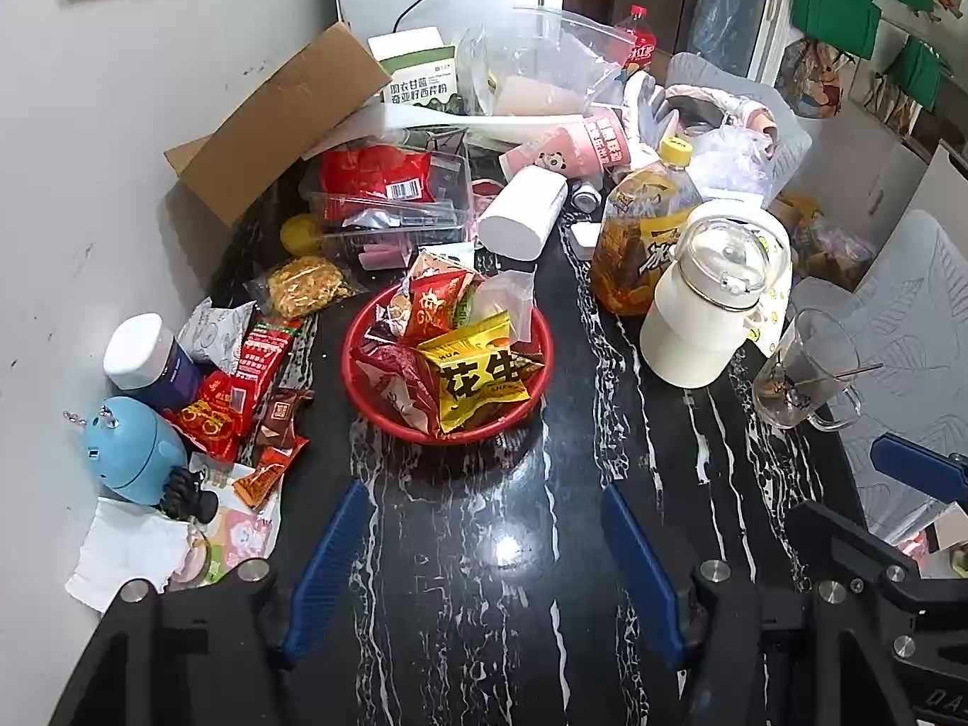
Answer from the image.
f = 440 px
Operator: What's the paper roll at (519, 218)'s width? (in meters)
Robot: about 0.076 m
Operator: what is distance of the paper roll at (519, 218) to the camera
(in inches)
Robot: about 18.5 in
